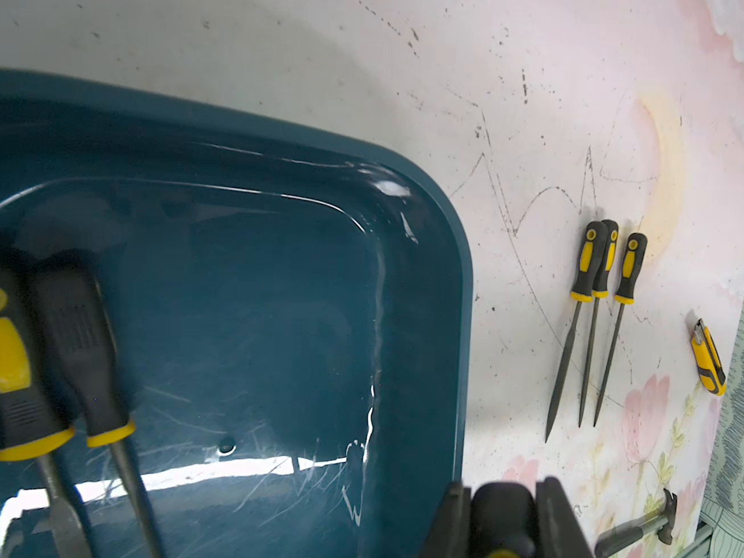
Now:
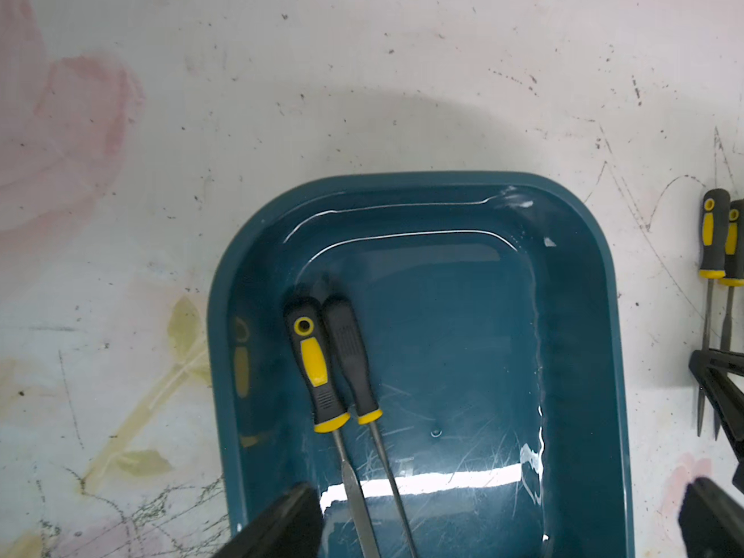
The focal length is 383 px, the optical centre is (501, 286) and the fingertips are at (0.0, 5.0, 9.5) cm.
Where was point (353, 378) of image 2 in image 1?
[82, 381]
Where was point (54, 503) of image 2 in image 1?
out of view
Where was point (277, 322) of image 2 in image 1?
out of view
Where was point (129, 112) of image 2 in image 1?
out of view
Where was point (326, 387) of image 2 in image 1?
[27, 394]
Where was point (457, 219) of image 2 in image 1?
[290, 181]
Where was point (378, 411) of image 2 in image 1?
[128, 427]
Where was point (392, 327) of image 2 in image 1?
[169, 309]
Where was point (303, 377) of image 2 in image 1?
out of view
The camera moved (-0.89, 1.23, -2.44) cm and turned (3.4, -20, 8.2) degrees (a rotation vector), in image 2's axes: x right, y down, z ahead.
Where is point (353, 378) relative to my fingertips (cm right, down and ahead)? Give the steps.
In image 1: (82, 381)
Lens distortion: small
With the camera's turn undone = (82, 381) rotated by (-3.4, 20, -8.2) degrees = (310, 418)
Disparity in x = 310 - 353 = -43 px
Pixels from centre = 310 - 501 = -191 px
Depth = (focal length * move right - pixels from centre * move ahead) / disparity = (383 * (-0.89) - (-191) * (-2.44)) / (-43) = (-340.87 - 466.04) / (-43) = -806.91 / (-43) = 18.8 cm
Right of the camera: about -7.3 cm
Down from the camera: about 4.2 cm
Offset = (right, down, depth) - fingertips = (-7.3, 4.2, 18.8) - (0.0, 5.0, 9.5) = (-7.3, -0.8, 9.3) cm
Between the fingers? no
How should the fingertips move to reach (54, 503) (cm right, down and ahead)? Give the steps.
In image 1: out of view, so can't triangulate
Estimated depth: about 16.2 cm
Right of the camera: about -19.0 cm
Down from the camera: about 8.7 cm
Offset = (right, down, depth) - fingertips = (-19.0, 8.7, 16.2) - (0.0, 5.0, 9.5) = (-19.0, 3.7, 6.7) cm
Between the fingers? no
